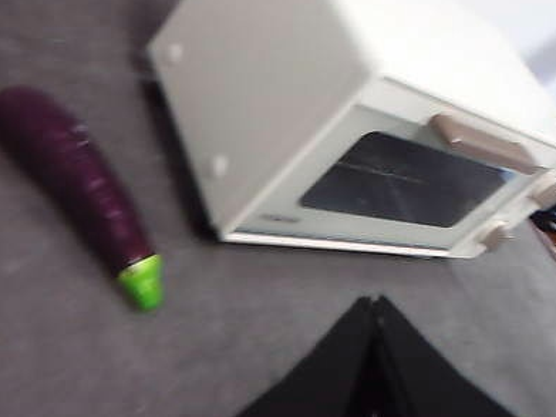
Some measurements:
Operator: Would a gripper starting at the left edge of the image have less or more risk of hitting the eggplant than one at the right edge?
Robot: more
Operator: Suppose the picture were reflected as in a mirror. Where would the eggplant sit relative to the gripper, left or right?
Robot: right
